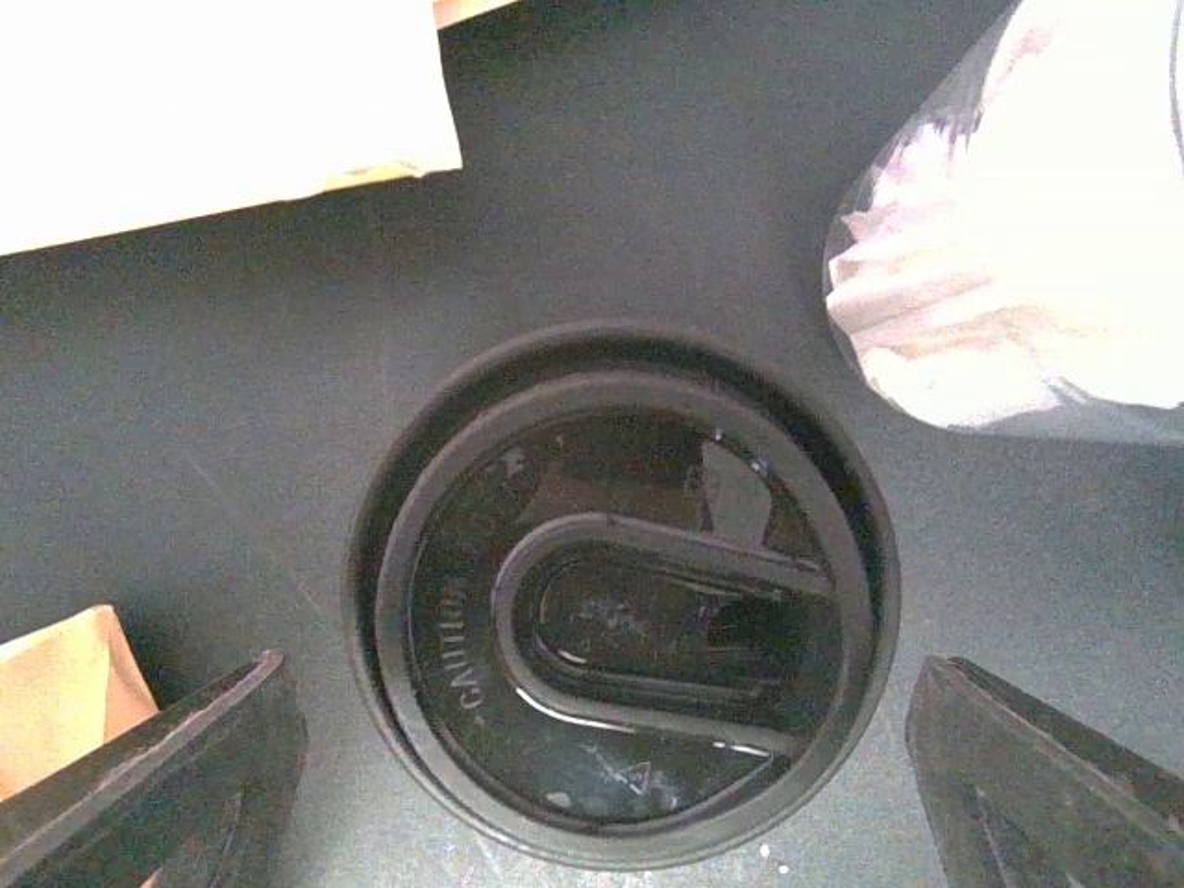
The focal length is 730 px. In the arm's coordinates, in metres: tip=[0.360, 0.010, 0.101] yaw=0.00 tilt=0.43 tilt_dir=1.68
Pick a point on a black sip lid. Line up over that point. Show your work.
Black sip lid: at (622, 583)
Where the gripper would land: (608, 672)
Error right in the picture ≈ 0.002 m
Error up in the picture ≈ 0.012 m
Picture right, in the arm's axes = (cos(yaw), sin(yaw)) = (cos(0.00), sin(0.00)) = (1.000, 0.000)
Picture up, in the arm's axes = (-sin(yaw), cos(yaw)) = (0.000, 1.000)
Move = error right · picture right + error up · picture up = 0.002 · (1.000, 0.000) + 0.012 · (0.000, 1.000) = (0.002, 0.012) m
Goal = tip + move = (0.360, 0.010) + (0.002, 0.012) = (0.362, 0.022) m
Distance to move = √(0.002² + 0.012²) = 0.012 m
Lined up before moving (within 0.02 m)? 0.012 < 0.02, so yes
